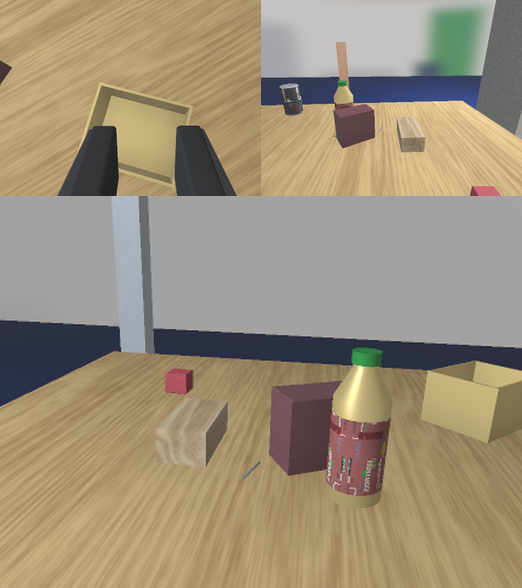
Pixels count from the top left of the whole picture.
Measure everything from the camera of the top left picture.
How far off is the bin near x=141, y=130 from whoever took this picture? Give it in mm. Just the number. 458
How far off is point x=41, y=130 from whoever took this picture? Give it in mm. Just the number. 482
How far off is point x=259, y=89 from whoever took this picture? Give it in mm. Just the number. 449
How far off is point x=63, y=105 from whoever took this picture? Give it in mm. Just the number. 486
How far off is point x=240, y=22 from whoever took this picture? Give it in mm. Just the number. 474
